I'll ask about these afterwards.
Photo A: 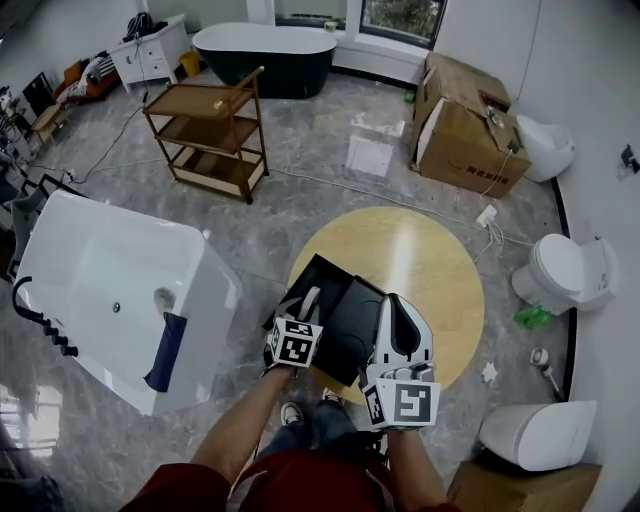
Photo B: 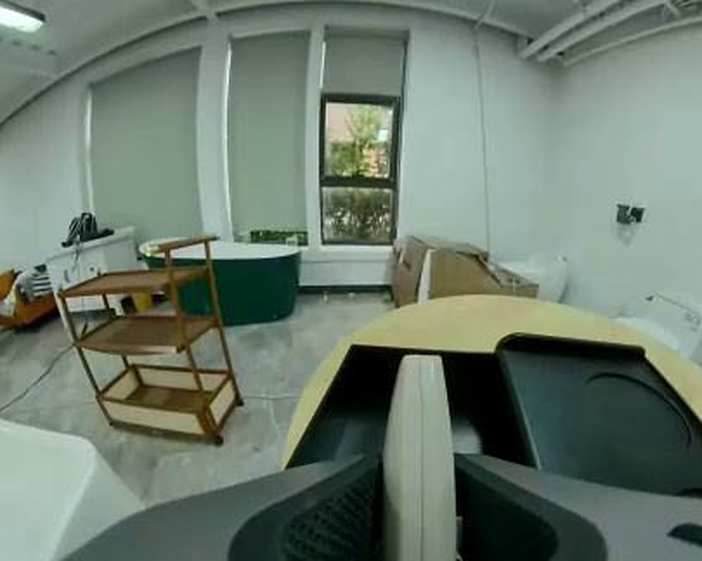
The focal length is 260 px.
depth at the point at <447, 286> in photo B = 1.49 m
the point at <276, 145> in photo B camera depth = 2.80 m
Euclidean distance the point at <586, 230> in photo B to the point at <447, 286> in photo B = 1.80 m
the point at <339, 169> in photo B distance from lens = 2.92 m
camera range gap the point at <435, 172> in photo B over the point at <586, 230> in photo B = 0.77 m
